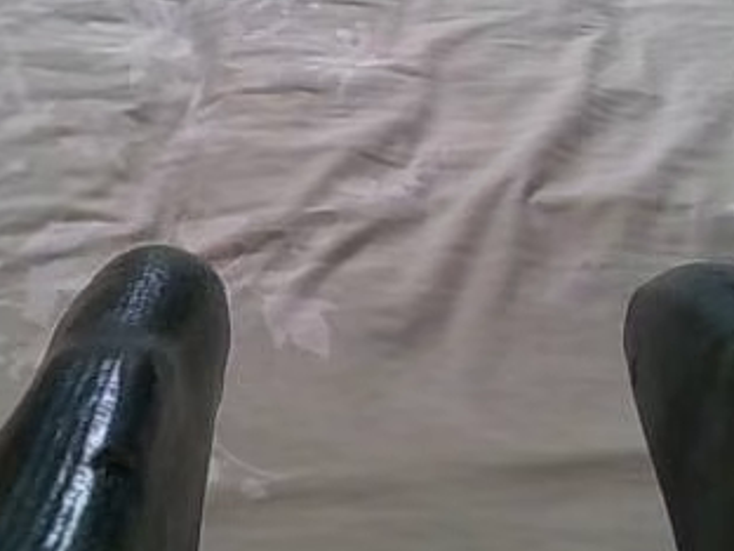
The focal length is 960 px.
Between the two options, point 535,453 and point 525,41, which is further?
point 525,41

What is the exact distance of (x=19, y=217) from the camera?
0.488 metres

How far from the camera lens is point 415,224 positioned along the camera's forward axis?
493 mm

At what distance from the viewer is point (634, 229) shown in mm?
494

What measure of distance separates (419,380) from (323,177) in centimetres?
13.9

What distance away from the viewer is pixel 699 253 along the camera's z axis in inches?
19.11

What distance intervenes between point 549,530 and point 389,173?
217 millimetres

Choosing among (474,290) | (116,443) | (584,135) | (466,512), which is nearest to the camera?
(116,443)

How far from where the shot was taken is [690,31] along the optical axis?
2.044 feet

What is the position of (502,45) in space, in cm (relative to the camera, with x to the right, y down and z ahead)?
(8.6, -14.6, 60.2)

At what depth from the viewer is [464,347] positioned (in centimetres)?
44.3

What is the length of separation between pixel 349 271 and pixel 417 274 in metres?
0.034

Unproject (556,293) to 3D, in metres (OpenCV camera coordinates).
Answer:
(0.092, 0.009, 0.466)

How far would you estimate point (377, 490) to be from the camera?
39.5cm

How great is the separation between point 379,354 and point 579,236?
5.08 inches

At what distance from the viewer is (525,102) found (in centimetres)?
56.3

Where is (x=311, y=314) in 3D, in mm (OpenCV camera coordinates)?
(-27, 18, 453)

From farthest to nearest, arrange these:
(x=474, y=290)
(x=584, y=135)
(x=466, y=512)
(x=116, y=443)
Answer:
(x=584, y=135), (x=474, y=290), (x=466, y=512), (x=116, y=443)

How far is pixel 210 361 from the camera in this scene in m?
0.093

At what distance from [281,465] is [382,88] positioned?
0.259 m

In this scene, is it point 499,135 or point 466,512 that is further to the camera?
point 499,135

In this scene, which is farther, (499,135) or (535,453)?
(499,135)

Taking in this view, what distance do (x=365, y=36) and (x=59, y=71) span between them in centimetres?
19.1
